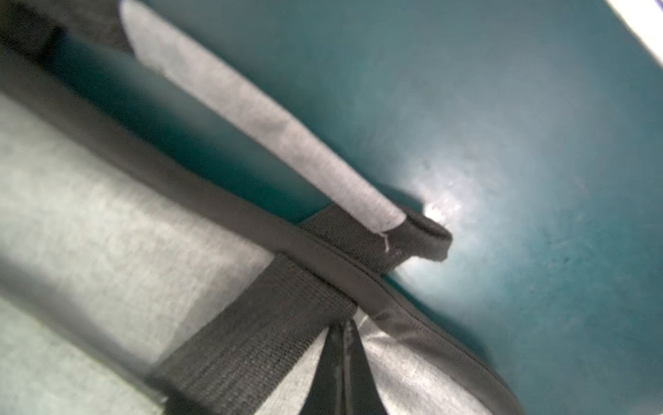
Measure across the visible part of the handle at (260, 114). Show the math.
Physical span: about 1.6 cm
Edges: (246, 134), (272, 99)
Span in the image = sqrt((272 - 246)^2 + (134 - 99)^2) = 44 px
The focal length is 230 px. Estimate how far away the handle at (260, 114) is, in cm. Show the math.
Depth = focal length * physical span / span in the image = 230 * 1.6 / 44 = 8.4 cm
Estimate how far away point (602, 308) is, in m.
0.106
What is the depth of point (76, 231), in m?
0.075
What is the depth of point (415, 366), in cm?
10.3
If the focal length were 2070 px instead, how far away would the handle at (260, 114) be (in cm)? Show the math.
Depth = focal length * physical span / span in the image = 2070 * 1.6 / 44 = 75.3 cm
